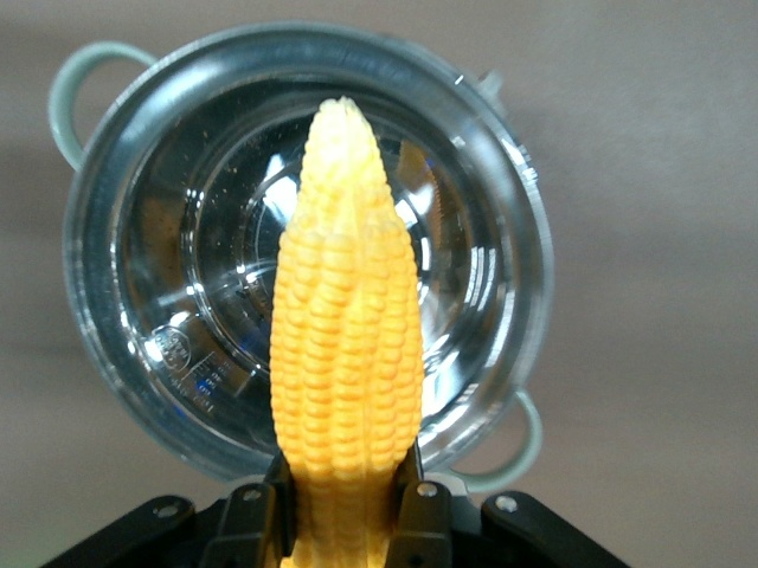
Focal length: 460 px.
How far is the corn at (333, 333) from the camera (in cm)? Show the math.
Physical size ≈ 4.1 cm
Edge pixels: (271, 333), (421, 333)
Size in the image = 421 - 271 = 150 px
Distance from the camera = focal length · physical size / size in the image = 460 · 4.1 / 150 = 12.6 cm
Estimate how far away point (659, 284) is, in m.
0.335
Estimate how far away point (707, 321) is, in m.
0.338
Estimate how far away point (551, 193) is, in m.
0.327
